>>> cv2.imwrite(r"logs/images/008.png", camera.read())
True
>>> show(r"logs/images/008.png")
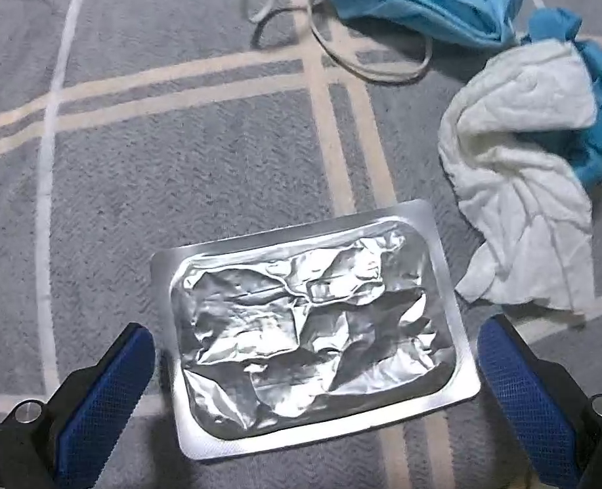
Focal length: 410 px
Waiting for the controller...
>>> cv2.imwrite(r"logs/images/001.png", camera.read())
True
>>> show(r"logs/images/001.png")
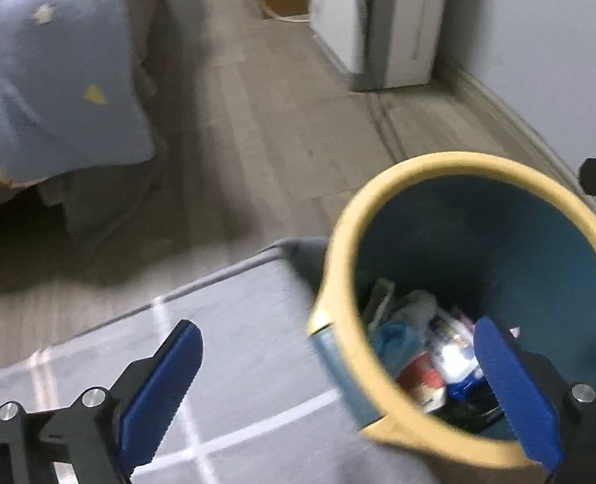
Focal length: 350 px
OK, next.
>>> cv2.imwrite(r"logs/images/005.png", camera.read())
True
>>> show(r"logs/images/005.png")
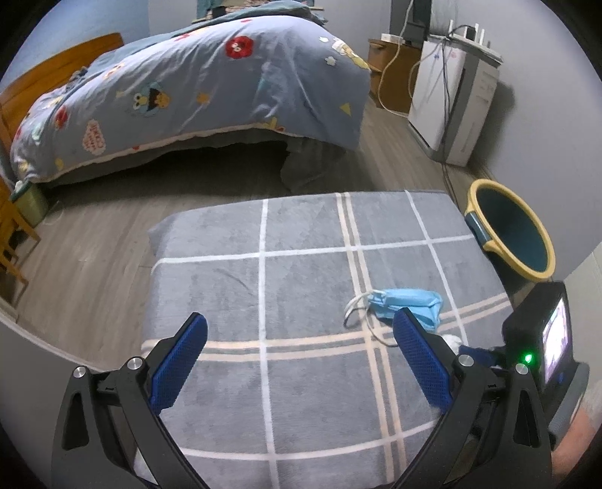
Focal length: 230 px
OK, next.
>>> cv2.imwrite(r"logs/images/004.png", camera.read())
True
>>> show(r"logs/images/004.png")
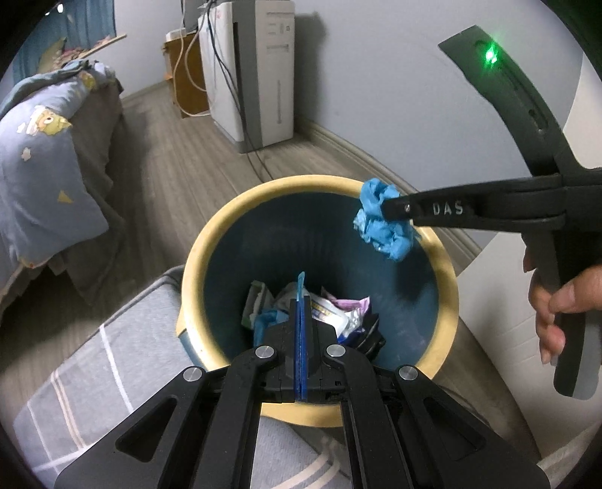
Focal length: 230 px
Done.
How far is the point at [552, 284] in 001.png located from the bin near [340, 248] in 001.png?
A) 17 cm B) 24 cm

B

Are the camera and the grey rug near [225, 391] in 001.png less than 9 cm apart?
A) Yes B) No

B

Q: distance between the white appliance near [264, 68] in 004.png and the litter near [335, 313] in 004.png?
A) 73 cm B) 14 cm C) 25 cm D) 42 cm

A

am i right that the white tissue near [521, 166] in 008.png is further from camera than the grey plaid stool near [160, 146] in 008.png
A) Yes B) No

B

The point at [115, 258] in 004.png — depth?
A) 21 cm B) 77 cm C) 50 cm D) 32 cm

C

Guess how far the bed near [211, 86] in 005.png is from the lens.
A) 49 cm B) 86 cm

A

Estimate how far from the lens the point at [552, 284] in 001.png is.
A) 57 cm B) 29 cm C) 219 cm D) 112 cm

B

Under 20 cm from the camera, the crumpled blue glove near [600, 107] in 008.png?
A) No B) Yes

B

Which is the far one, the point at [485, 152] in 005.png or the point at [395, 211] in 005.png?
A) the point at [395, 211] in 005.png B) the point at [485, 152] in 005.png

B

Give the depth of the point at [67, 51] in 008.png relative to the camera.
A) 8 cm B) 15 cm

B

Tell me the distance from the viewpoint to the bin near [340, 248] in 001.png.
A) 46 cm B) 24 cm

B

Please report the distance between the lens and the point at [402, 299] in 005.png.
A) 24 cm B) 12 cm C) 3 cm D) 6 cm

A

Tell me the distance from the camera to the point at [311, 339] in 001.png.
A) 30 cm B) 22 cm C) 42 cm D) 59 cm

B

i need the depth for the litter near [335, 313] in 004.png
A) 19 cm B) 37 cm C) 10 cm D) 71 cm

B

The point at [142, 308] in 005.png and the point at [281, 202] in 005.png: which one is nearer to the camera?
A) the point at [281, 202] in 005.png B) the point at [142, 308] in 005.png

A

